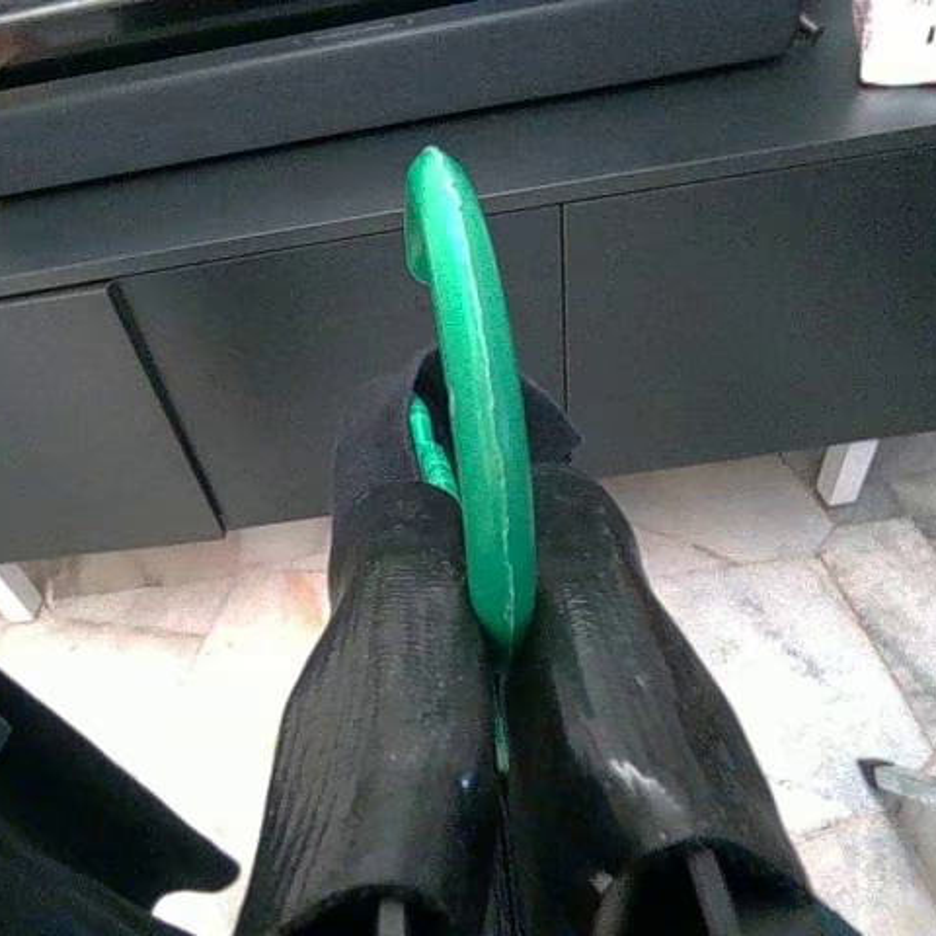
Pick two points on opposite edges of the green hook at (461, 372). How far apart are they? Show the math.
Actual span: about 4.7 cm
Endpoints: (432, 146), (497, 645)
Span in pixels = sqrt((497 - 432)^2 + (645 - 146)^2) = 503 px
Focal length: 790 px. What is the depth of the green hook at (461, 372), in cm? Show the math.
Distance from the camera = focal length * actual span / span in pixels = 790 * 4.7 / 503 = 7.4 cm
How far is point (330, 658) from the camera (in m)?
0.063
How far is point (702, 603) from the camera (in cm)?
96.8
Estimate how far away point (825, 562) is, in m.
0.982
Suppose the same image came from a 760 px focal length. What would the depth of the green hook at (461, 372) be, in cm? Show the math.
Distance from the camera = focal length * actual span / span in pixels = 760 * 4.7 / 503 = 7.1 cm
